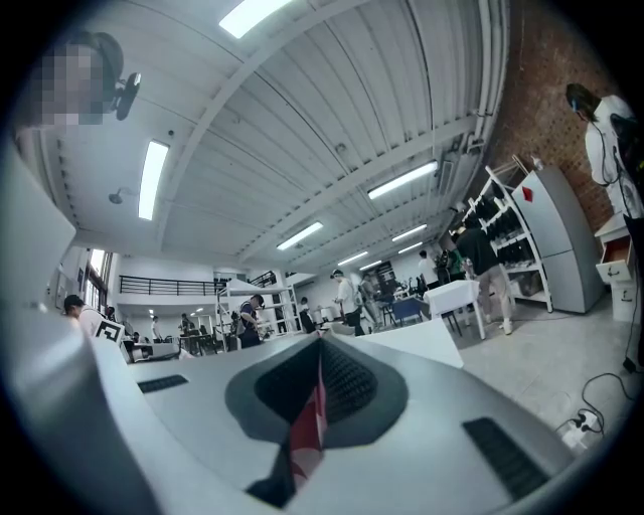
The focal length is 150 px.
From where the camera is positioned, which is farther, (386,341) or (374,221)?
(374,221)

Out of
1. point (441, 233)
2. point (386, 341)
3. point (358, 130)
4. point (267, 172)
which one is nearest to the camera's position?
point (386, 341)

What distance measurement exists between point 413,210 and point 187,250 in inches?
240.09

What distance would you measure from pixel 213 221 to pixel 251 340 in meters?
2.202

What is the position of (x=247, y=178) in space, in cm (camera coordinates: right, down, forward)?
(-108.8, -112.9, 183.1)

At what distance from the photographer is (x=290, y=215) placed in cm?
286.2

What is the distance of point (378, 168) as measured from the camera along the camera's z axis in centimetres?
205.2

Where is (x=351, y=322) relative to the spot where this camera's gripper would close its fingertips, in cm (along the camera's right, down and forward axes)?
(54.0, 120.7, 274.1)

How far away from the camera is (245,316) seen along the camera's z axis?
212.2 cm

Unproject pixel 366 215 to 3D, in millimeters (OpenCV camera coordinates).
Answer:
(1089, -1126, 3762)

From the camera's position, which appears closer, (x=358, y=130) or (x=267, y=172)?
(x=358, y=130)

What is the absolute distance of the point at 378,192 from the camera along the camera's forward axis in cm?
228.8

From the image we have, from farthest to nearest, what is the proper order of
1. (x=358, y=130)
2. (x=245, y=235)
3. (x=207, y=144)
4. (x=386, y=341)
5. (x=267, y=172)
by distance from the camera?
(x=245, y=235) → (x=267, y=172) → (x=358, y=130) → (x=207, y=144) → (x=386, y=341)

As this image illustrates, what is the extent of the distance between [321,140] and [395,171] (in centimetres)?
158.4

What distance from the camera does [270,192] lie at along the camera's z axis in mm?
2220

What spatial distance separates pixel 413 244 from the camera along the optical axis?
5.039 meters

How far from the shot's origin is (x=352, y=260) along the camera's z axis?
18.447ft

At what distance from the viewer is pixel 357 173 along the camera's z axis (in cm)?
220.5

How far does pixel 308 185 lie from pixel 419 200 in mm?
3066

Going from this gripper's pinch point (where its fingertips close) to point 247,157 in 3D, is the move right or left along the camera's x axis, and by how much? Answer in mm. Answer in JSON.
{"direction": "left", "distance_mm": 951}

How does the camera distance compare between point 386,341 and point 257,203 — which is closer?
point 386,341

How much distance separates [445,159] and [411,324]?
12.150 feet

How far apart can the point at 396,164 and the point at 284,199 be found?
2.078m

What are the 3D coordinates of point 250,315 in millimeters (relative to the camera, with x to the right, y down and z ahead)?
(-1189, 896, 2179)

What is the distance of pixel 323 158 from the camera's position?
6.194ft

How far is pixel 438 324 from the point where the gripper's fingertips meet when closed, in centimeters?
108.2

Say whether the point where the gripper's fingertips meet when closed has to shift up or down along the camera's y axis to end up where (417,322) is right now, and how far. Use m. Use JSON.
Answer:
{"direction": "down", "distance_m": 1.556}
